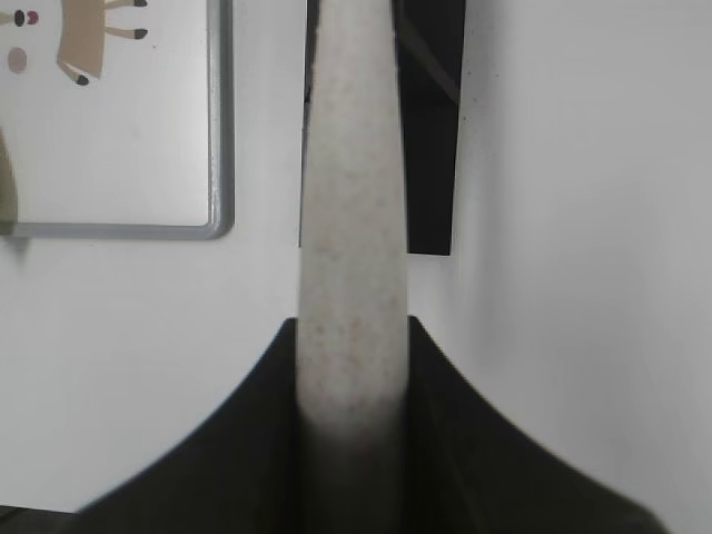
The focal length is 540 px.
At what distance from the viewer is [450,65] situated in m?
0.264

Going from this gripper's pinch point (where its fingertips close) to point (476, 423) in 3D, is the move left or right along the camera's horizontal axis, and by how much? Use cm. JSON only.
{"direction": "right", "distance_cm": 1.8}

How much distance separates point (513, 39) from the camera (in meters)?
0.266

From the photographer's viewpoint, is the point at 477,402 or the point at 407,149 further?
the point at 407,149

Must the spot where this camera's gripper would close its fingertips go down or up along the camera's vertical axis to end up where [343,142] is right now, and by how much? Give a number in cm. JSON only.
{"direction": "up", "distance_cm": 4.1}

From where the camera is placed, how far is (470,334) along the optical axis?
0.284 meters

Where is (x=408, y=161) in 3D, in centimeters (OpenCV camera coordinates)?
(2.5, -4.2, 27.1)

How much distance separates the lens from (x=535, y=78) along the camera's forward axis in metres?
0.267

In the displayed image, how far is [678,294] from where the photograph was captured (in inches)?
10.76

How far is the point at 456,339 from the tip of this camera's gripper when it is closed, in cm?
17.4

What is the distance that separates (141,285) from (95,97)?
0.100 m

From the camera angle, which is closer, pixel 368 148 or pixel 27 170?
pixel 368 148

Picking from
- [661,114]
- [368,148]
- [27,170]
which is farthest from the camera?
[27,170]

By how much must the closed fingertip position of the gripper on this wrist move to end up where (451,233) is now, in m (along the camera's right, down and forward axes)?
(0.049, -0.032, 0.157)

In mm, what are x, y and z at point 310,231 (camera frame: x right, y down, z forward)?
(-7, -2, 84)

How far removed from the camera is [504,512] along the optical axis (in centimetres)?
5.7

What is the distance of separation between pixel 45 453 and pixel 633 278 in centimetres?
33.3

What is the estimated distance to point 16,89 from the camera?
283 millimetres

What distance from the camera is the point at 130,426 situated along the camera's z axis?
0.306 meters

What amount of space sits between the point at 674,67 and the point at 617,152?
0.047 metres

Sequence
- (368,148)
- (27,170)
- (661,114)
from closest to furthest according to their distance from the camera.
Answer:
(368,148) < (661,114) < (27,170)

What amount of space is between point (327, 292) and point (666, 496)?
0.291 meters

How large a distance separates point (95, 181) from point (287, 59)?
118mm

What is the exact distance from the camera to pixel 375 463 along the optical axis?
82 mm

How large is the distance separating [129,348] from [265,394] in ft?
0.798

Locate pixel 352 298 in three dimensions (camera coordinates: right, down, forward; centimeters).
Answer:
(-0.1, 0.8, 8.1)

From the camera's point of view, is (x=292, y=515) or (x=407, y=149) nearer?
(x=292, y=515)
